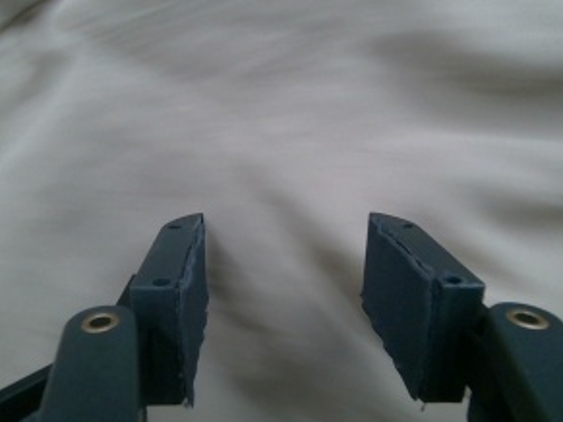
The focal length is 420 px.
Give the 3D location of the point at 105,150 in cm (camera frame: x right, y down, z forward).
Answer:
(-7.7, -2.7, 17.9)

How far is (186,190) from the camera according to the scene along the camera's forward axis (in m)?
0.174

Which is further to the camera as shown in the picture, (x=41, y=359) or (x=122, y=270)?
(x=122, y=270)

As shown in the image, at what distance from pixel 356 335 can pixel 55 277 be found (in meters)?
0.113

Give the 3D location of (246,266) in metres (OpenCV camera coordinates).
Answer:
(-0.013, 0.021, 0.159)

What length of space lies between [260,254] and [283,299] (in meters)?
0.019

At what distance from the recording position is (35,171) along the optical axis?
0.563ft

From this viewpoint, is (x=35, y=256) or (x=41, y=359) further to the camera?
(x=35, y=256)

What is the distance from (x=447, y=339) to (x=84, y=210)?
14.5 cm

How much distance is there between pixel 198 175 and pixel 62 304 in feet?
0.238

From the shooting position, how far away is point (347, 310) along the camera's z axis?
0.148m

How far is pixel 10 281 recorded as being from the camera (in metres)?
0.151

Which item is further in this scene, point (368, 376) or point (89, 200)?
point (89, 200)

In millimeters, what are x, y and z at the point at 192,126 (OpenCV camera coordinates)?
(-40, -38, 188)

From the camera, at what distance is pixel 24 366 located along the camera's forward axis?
4.97 inches

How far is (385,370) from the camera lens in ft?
0.428

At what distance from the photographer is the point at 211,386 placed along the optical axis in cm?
13.1

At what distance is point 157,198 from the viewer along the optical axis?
0.563 feet

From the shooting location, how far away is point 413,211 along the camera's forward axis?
0.166m

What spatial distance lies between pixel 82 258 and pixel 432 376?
13.4cm
